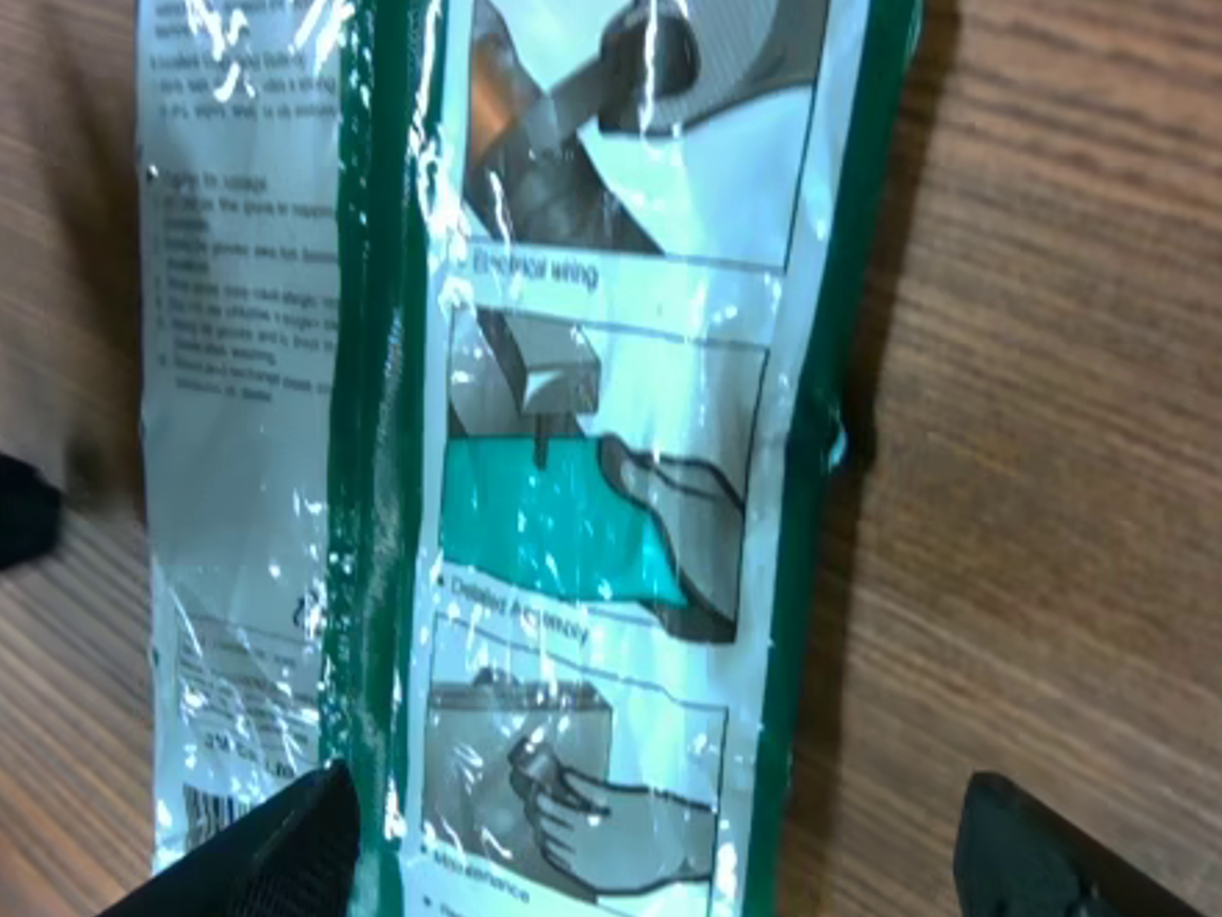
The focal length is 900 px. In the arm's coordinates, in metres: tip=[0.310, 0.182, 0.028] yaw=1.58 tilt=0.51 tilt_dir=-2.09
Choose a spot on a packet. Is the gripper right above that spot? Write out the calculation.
Packet: pixel (613, 142)
Spot straight below the gripper: (746, 715)
Gap right in the image ≈ -0.017 m
Gap up in the image ≈ 0.072 m
Image right, in the arm's axes = (cos(yaw), sin(yaw)) = (cos(1.58), sin(1.58)) = (-0.009, 1.000)
Image up, in the arm's axes = (-sin(yaw), cos(yaw)) = (-1.000, -0.009)
Move = gap right × image right + gap up × image up = -0.017 × (-0.009, 1.000) + 0.072 × (-1.000, -0.009) = (-0.072, -0.018) m
Goal = tip + move = (0.310, 0.182) + (-0.072, -0.018) = (0.238, 0.164) m
Distance to move = √((-0.072)² + (-0.018)²) = 0.074 m
Lined up (within 0.02 m)? 0.074 ≥ 0.02, so no
